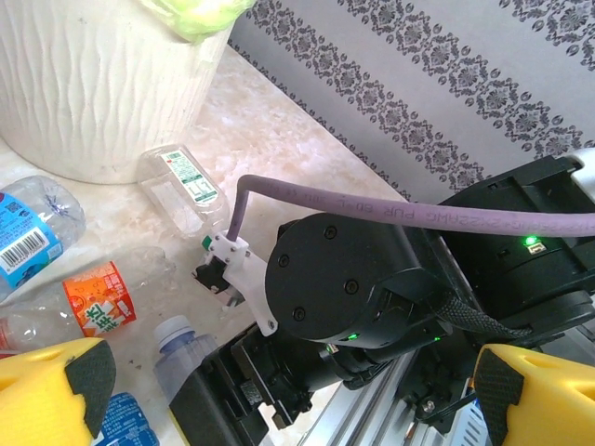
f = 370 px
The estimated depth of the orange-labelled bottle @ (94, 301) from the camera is 285mm.
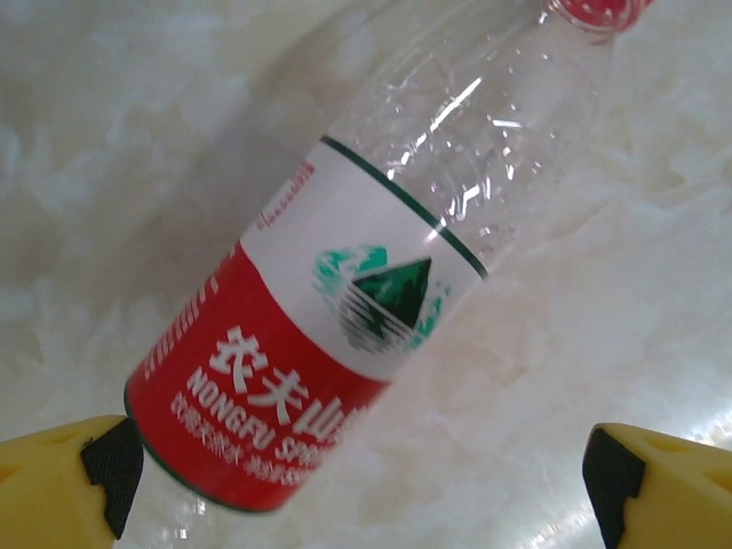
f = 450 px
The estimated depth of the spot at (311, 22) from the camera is 167mm.
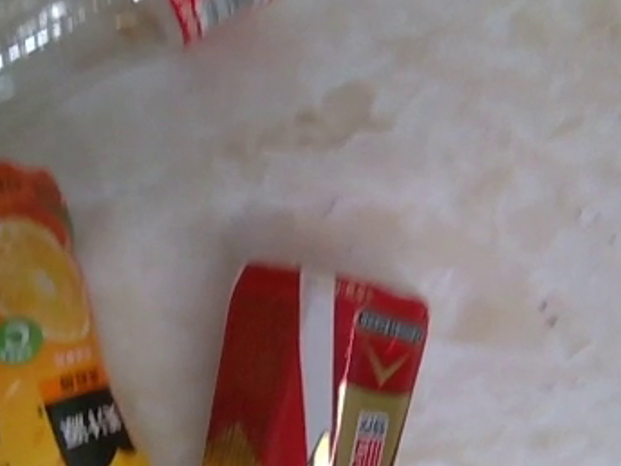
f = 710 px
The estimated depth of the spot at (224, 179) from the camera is 324mm.
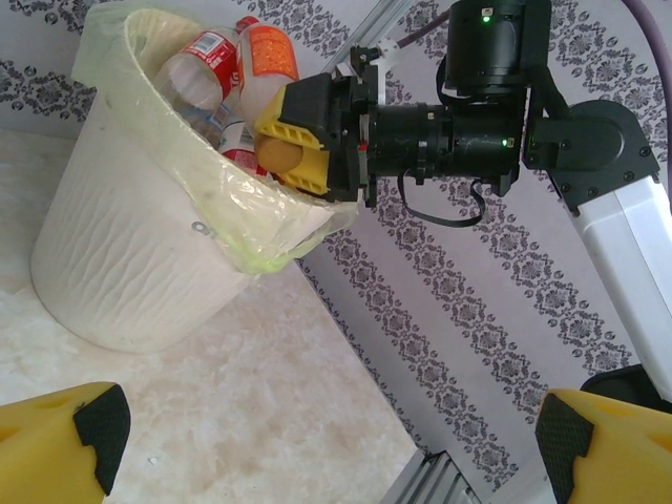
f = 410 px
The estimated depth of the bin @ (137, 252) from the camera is 367mm.
